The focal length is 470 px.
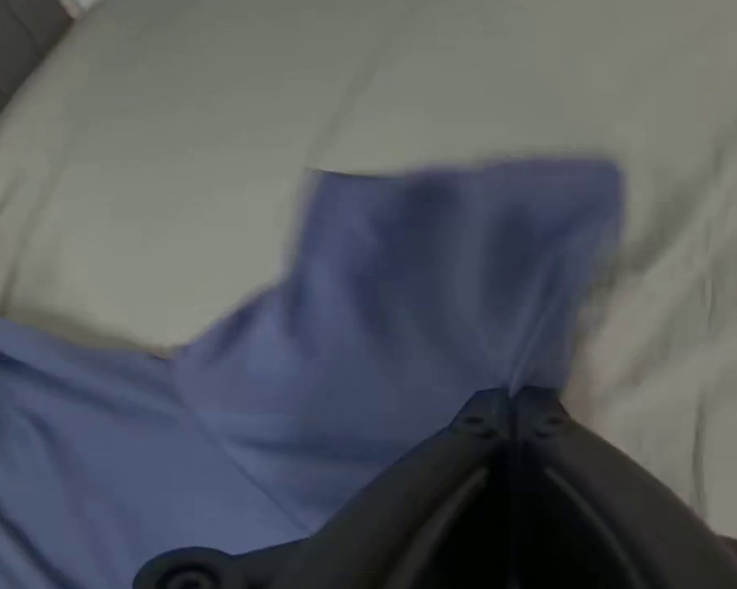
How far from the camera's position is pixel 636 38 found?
216 mm

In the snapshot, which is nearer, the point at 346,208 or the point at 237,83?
the point at 346,208

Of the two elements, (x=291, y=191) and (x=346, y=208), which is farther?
(x=291, y=191)

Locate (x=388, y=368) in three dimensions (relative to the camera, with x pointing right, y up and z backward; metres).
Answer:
(0.007, -0.030, -0.190)

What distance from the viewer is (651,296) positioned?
0.525ft

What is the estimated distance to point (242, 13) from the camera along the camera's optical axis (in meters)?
0.433

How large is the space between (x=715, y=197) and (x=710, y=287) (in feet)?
0.150

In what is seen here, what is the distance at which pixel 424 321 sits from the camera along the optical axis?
19.0 cm

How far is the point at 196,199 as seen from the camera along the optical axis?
298 mm

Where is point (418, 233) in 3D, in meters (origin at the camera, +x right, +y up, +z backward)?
(0.022, 0.027, -0.206)

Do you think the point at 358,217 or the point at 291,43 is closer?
the point at 358,217

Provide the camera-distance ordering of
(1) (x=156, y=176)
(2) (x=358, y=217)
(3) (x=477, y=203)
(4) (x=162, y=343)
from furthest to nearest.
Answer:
(1) (x=156, y=176) > (4) (x=162, y=343) > (2) (x=358, y=217) > (3) (x=477, y=203)

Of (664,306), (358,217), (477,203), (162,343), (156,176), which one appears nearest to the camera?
(664,306)

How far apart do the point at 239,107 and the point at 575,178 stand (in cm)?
25.5

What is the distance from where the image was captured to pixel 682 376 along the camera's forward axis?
144mm

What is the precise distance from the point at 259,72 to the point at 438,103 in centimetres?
17.6

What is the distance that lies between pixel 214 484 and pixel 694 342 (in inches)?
8.51

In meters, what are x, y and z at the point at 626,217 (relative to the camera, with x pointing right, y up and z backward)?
(0.109, 0.031, -0.176)

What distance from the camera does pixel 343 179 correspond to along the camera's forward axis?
24.2 centimetres

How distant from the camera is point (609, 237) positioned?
6.86 inches

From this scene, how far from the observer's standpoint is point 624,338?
159 millimetres

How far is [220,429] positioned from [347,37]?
280 millimetres

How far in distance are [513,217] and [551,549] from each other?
0.467ft
